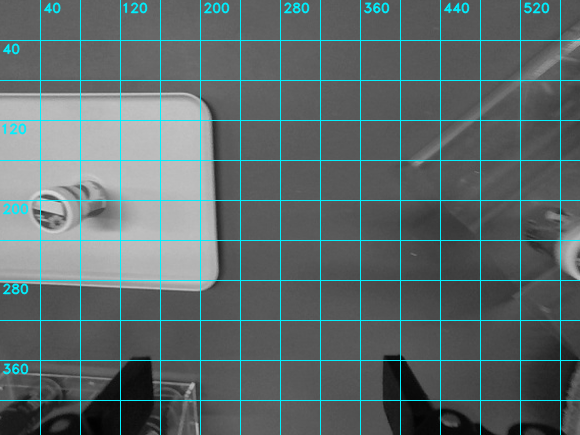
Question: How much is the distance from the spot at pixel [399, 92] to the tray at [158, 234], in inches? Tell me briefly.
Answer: They're about 14.5 inches apart.

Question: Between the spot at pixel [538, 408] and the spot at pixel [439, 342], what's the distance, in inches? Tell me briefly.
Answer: Roughly 7.2 inches.

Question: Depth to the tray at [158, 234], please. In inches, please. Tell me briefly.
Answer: Estimated at 21.6 inches.

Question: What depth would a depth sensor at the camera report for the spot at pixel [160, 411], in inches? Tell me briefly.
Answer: Approximately 22.6 inches.

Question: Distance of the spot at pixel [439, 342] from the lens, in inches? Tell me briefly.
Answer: Close to 21.7 inches.

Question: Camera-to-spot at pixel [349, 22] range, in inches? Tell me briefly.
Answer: 18.2 inches, roughly.

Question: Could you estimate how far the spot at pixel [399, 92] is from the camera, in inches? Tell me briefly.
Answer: It's roughly 18.7 inches from the lens.

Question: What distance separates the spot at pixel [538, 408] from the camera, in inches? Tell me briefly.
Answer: Around 22.1 inches.

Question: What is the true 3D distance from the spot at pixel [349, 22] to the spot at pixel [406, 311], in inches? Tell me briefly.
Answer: roughly 15.0 inches

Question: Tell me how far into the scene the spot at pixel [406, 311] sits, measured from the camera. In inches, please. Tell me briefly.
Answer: It's 21.4 inches away.

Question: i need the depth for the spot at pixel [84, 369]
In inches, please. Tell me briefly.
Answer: Depth: 24.4 inches.

